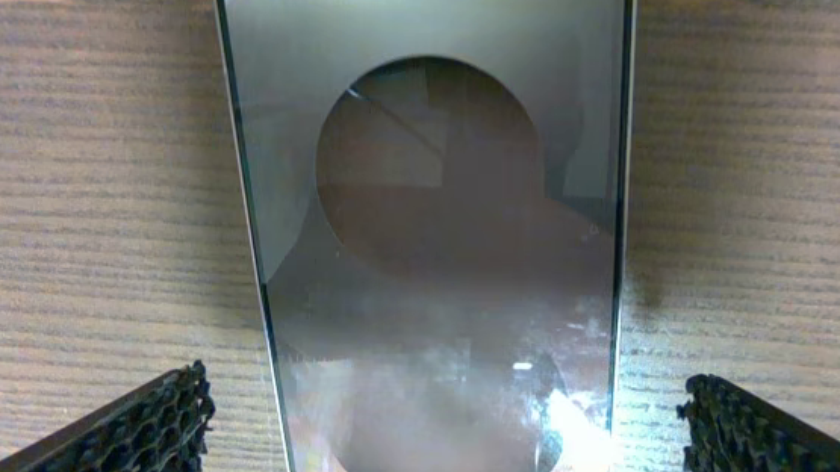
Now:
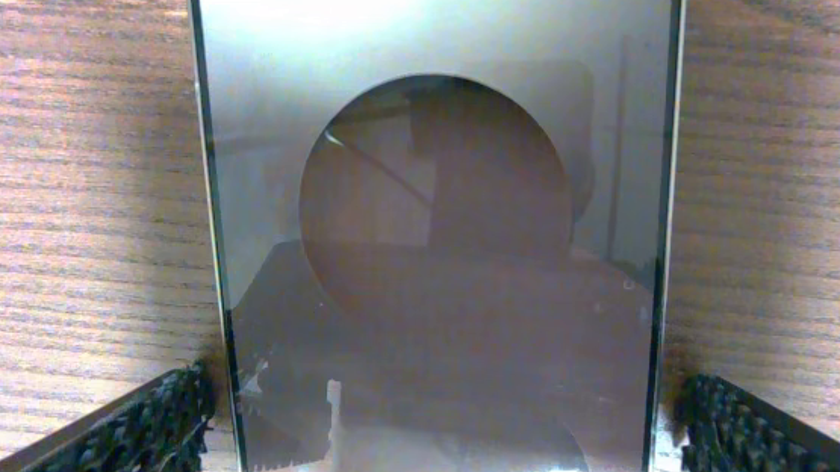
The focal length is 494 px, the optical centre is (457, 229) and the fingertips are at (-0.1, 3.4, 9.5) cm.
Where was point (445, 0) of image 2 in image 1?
out of view
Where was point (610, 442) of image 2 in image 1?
[582, 360]
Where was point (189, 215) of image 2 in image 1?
[222, 181]
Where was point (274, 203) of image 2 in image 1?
[293, 169]
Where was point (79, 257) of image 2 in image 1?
[130, 220]
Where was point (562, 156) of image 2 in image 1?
[534, 122]
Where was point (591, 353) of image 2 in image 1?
[566, 288]
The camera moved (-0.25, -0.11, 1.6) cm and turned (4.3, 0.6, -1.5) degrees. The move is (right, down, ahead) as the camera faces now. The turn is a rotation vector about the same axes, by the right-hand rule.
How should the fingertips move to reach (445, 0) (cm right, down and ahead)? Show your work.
Same point in image 1: out of view, so can't triangulate
Estimated depth ≈ 7.6 cm
Right of the camera = (x - centre x) · depth / focal length = (445 - 457) · 7.6 / 494 = -0.2 cm
Down from the camera = (y - centre y) · depth / focal length = (0 - 229) · 7.6 / 494 = -3.5 cm
From the fingertips = (right, down, depth) - fingertips = (-0.2, -3.5, 7.6) - (-0.1, 3.4, 9.5) = (-0.1, -6.9, -1.9) cm
If I closed now, would that point be between the fingertips? no
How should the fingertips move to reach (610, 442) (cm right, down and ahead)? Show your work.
Same point in image 1: (582, 360)
Lens distortion: small
Without the rotation = (582, 360) rotated by (-4.3, -0.6, 1.5) degrees = (575, 403)
Parallax in y = 403 - 442 = -39 px
Pixels from centre = 403 - 229 = 174 px
Depth = (focal length · move down - pixels from centre · move ahead) / parallax = (494 · (-0.11) - 174 · 1.6) / (-39) = (-54.34 - 278.4) / (-39) = -332.74 / (-39) = 8.5 cm
Right of the camera = (x - centre x) · depth / focal length = (610 - 457) · 8.5 / 494 = 2.6 cm
Down from the camera = (y - centre y) · depth / focal length = (442 - 229) · 8.5 / 494 = 3.7 cm
From the fingertips = (right, down, depth) - fingertips = (2.6, 3.7, 8.5) - (-0.1, 3.4, 9.5) = (2.7, 0.3, -1.0) cm
If I closed now, would that point be between the fingertips? maybe
